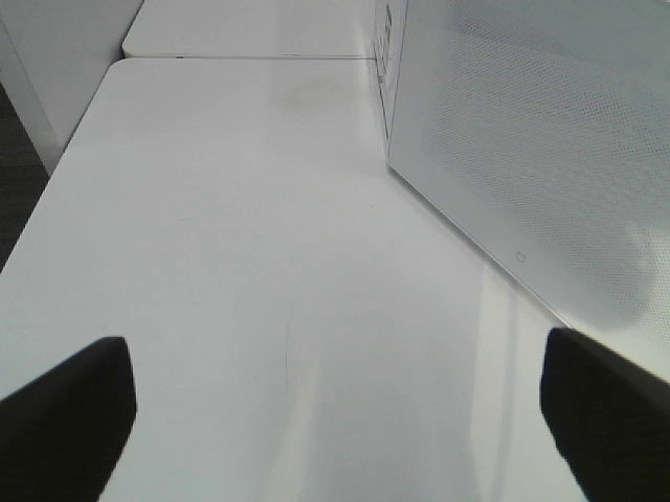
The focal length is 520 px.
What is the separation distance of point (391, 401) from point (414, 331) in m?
0.065

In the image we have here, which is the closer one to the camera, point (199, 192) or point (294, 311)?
point (294, 311)

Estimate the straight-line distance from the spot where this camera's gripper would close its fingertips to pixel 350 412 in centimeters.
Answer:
27.7

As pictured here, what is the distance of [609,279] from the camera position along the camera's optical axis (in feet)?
1.215

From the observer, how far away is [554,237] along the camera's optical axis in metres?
0.400

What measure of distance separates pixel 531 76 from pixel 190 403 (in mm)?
337

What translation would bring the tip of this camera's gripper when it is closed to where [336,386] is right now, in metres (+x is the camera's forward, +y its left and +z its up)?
(0.271, -0.003, -0.088)

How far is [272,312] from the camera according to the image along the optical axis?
438 mm

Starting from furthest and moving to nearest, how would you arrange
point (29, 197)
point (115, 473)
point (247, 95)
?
point (29, 197)
point (247, 95)
point (115, 473)

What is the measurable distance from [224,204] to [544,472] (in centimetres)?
36.3

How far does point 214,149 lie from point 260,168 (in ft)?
0.213

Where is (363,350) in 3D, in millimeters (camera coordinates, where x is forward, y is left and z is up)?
(413, -25, -98)

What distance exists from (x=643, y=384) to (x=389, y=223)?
1.386 ft

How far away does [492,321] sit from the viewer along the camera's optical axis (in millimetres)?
433

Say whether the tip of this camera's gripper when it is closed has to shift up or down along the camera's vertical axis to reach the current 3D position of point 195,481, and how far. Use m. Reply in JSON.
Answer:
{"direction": "down", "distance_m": 0.136}

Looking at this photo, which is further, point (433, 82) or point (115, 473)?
point (433, 82)

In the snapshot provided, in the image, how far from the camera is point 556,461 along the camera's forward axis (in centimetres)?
35.6

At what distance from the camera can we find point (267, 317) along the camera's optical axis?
43.4cm

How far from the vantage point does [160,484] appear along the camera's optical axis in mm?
343

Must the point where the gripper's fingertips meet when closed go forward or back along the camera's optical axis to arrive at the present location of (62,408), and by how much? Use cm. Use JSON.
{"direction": "back", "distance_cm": 2.9}

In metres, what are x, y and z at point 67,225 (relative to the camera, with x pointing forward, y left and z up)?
(0.507, 0.258, 0.003)

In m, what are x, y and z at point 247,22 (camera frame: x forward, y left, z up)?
(0.804, 0.132, 0.319)

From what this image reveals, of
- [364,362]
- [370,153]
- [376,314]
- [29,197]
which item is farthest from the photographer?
[29,197]

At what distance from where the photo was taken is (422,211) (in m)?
0.523

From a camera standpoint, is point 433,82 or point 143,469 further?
point 433,82

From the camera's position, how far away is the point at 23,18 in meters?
0.513

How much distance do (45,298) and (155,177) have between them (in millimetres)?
169
